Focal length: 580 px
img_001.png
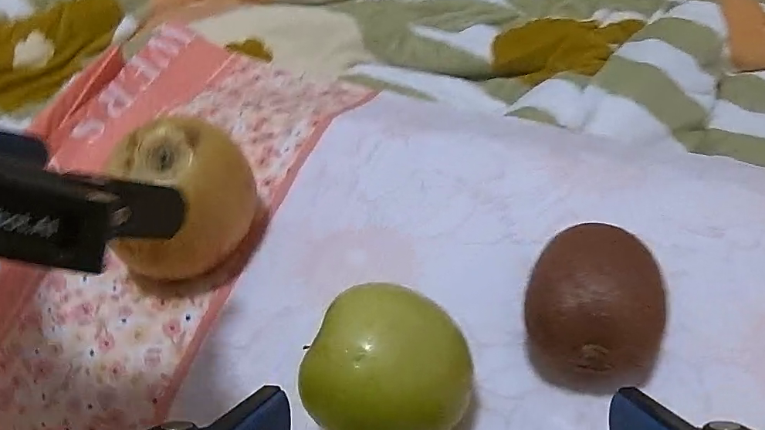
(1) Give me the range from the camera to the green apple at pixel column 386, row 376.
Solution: about 16.4 cm
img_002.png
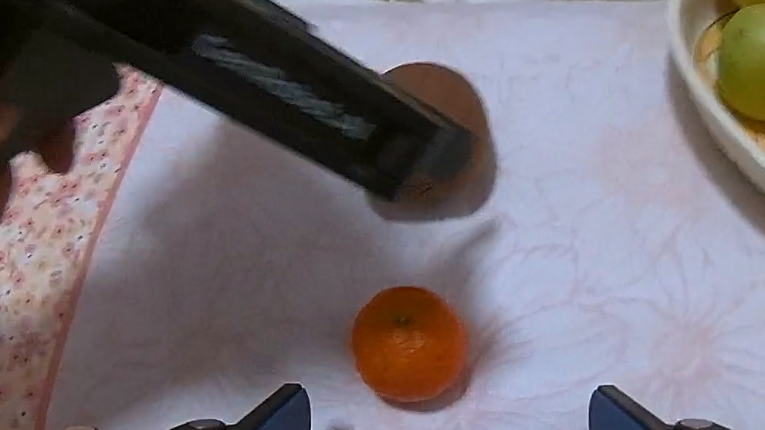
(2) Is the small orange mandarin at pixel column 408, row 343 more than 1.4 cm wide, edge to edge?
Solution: yes
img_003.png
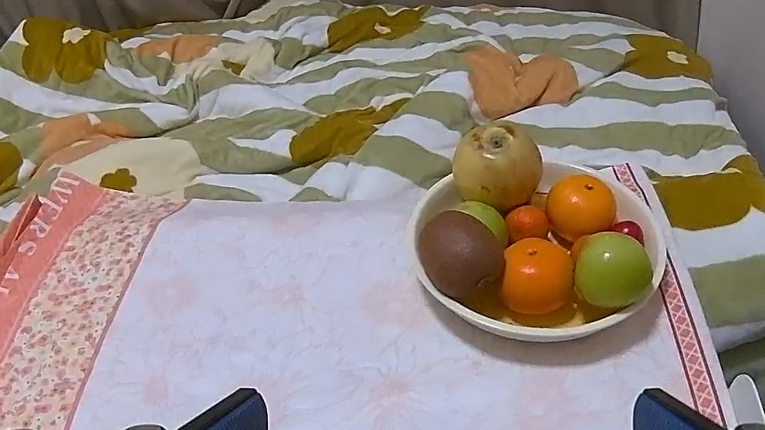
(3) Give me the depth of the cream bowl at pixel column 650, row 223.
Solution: about 44.3 cm
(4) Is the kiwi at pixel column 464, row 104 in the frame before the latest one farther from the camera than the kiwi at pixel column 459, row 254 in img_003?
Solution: no
